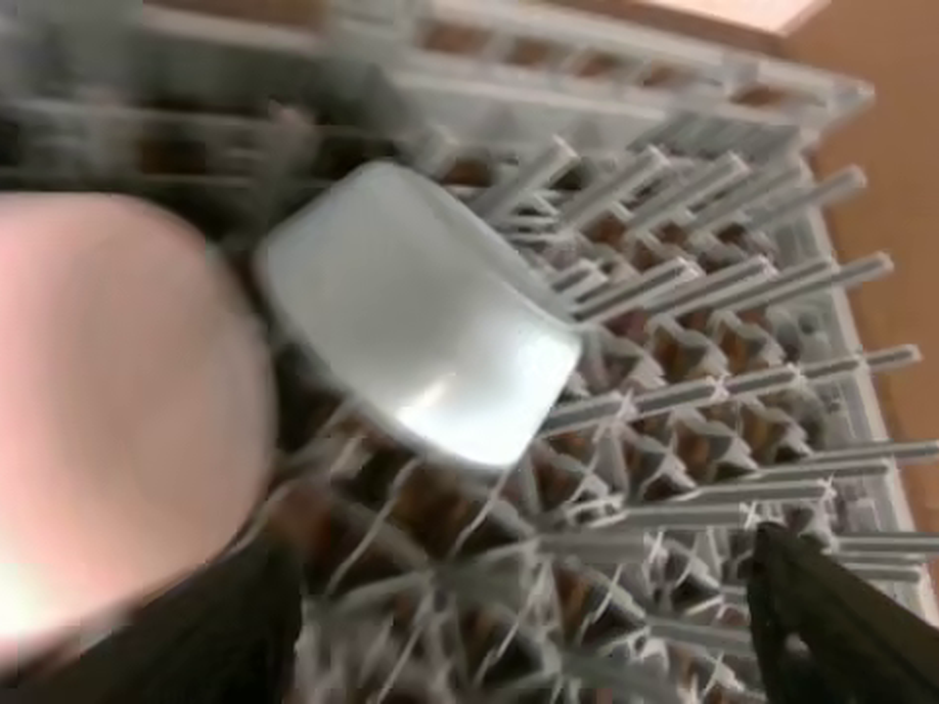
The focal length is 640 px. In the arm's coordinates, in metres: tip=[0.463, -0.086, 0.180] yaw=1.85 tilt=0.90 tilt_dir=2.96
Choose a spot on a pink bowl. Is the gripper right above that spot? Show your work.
Pink bowl: at (51, 431)
Spot straight below the gripper: (286, 577)
Error right in the picture: about -0.069 m
Error up in the picture: about 0.028 m
Picture right, in the arm's axes = (cos(yaw), sin(yaw)) = (cos(1.85), sin(1.85)) = (-0.276, 0.961)
Picture up, in the arm's axes = (-sin(yaw), cos(yaw)) = (-0.961, -0.276)
Move = error right * picture right + error up * picture up = -0.069 * (-0.276, 0.961) + 0.028 * (-0.961, -0.276) = (-0.008, -0.074) m
Goal = tip + move = (0.463, -0.086) + (-0.008, -0.074) = (0.455, -0.160) m
Length of the move = sqrt((-0.008)^2 + (-0.074)^2) = 0.074 m
Lined up (within 0.02 m)? 0.074 >= 0.02, so no
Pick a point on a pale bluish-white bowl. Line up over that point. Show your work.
Pale bluish-white bowl: at (421, 311)
Spot straight below the gripper: (286, 577)
Error right in the picture: about 0.014 m
Error up in the picture: about 0.077 m
Picture right, in the arm's axes = (cos(yaw), sin(yaw)) = (cos(1.85), sin(1.85)) = (-0.276, 0.961)
Picture up, in the arm's axes = (-sin(yaw), cos(yaw)) = (-0.961, -0.276)
Move = error right * picture right + error up * picture up = 0.014 * (-0.276, 0.961) + 0.077 * (-0.961, -0.276) = (-0.078, -0.008) m
Goal = tip + move = (0.463, -0.086) + (-0.078, -0.008) = (0.385, -0.094) m
Length of the move = sqrt((-0.078)^2 + (-0.008)^2) = 0.078 m
Lined up already (within 0.02 m)? 0.078 >= 0.02, so no
